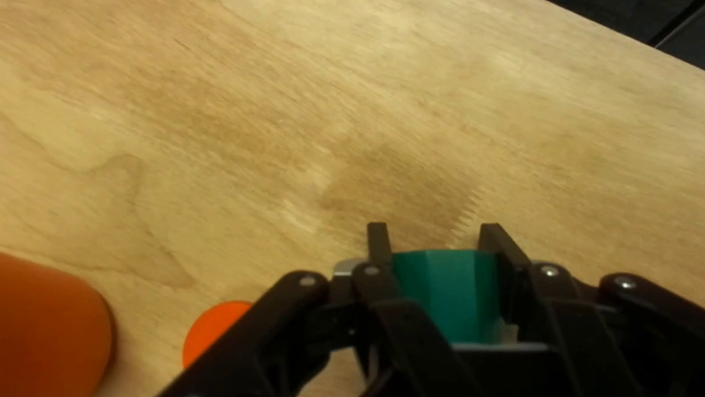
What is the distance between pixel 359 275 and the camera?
12.3 centimetres

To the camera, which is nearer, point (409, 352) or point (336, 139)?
point (409, 352)

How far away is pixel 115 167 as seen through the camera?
18.2 centimetres

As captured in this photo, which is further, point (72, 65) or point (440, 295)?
point (72, 65)

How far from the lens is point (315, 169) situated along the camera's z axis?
182mm

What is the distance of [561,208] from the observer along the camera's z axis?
179 millimetres

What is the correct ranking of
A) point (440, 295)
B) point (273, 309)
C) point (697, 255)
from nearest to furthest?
point (273, 309) → point (440, 295) → point (697, 255)

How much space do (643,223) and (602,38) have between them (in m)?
0.086

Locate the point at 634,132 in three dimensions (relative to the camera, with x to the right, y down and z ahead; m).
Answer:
(0.123, -0.029, 0.186)

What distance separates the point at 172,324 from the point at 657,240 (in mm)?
199

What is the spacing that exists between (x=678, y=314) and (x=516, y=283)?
0.134ft

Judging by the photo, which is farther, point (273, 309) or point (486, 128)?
point (486, 128)

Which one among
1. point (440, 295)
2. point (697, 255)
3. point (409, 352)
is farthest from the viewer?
point (697, 255)

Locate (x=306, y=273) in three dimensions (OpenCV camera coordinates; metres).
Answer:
(-0.013, 0.021, 0.120)

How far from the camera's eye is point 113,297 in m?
0.170

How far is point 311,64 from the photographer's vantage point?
19.3cm

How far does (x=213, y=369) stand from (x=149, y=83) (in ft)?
0.486

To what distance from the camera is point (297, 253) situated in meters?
0.174

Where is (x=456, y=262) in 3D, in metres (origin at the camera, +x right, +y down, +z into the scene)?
(0.034, 0.021, 0.138)

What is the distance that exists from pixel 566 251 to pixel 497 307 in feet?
0.169

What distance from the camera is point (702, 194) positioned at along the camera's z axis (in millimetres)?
180

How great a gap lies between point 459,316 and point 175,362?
10.9cm

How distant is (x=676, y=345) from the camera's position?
10.1 cm
